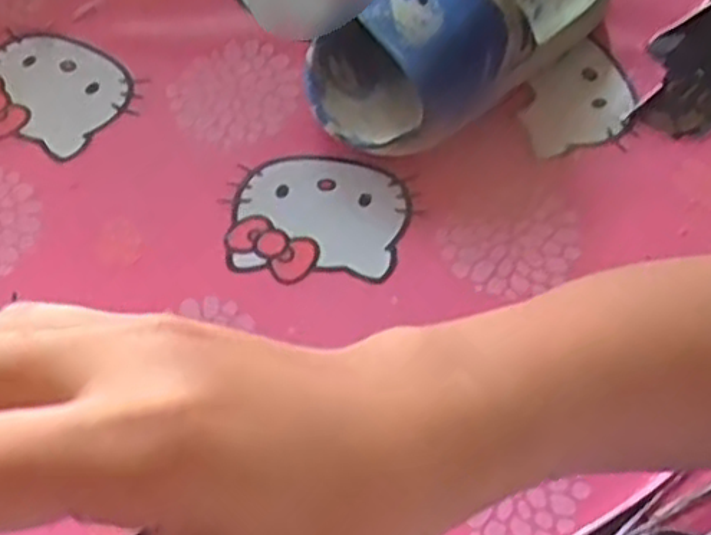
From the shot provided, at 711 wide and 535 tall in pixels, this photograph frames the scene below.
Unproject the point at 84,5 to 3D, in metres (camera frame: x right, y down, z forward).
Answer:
(-0.148, -0.143, 0.501)

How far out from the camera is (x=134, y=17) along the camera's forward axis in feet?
1.64

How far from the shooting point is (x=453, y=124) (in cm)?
45.2

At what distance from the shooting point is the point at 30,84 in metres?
0.48

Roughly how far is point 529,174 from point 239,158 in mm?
144

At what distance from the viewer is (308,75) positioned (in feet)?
1.52

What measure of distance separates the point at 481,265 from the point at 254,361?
0.860ft

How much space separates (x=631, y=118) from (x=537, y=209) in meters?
0.07

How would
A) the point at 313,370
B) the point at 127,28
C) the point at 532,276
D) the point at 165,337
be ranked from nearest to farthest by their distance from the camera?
the point at 165,337
the point at 313,370
the point at 532,276
the point at 127,28

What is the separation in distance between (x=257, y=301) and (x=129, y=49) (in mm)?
164

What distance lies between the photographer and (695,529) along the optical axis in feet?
1.26

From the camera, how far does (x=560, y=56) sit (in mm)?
493

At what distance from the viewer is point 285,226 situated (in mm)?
444

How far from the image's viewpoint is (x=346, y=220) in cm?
44.6

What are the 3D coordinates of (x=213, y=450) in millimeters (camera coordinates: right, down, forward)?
(-26, 33, 165)

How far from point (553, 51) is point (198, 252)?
0.21 meters

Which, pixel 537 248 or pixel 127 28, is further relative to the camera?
pixel 127 28

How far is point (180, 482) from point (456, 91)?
32.3 cm

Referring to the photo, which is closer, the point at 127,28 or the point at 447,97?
the point at 447,97

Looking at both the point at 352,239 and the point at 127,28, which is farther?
the point at 127,28

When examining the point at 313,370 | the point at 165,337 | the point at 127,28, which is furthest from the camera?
the point at 127,28

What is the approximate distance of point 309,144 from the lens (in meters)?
0.46

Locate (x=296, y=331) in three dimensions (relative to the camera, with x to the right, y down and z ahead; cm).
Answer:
(-2.7, 2.9, 41.9)
